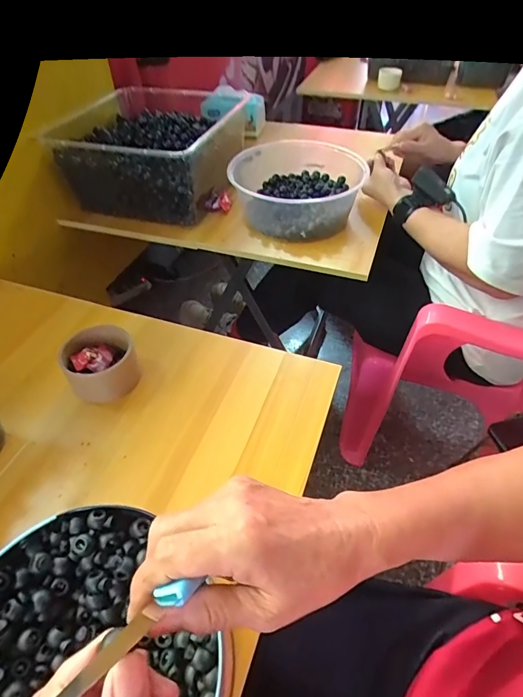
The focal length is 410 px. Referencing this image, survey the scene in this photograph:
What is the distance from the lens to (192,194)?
729mm

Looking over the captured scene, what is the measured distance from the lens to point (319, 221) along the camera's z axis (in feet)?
2.28

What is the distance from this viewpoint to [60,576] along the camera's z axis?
312 millimetres

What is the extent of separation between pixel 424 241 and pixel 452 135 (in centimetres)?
26.1

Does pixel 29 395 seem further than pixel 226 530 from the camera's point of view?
Yes

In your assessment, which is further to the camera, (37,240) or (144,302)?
(144,302)

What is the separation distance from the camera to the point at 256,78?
162.7cm

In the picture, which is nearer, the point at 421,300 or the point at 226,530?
the point at 226,530

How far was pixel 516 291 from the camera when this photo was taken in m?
0.56

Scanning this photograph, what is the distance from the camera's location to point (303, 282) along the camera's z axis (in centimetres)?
91.5

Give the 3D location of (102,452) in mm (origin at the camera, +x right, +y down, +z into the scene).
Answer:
(-171, 112, 446)

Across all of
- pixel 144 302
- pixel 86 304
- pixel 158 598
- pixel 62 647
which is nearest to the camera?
pixel 158 598

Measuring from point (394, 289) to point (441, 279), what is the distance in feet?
0.43

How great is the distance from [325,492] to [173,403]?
607 millimetres

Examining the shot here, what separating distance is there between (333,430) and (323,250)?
54.4cm

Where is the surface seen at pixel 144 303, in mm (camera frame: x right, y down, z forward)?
(-388, -151, 1374)

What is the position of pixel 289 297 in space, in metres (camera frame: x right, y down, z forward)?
(0.067, -0.121, 0.979)

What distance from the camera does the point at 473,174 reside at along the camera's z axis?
62.1cm

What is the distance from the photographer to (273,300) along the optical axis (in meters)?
1.00

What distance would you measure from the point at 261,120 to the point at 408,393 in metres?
0.82

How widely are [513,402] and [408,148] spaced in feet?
1.77

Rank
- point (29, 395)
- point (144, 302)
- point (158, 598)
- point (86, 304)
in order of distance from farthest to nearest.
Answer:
point (144, 302) > point (86, 304) > point (29, 395) > point (158, 598)

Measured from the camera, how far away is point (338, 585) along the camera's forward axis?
23.3 centimetres
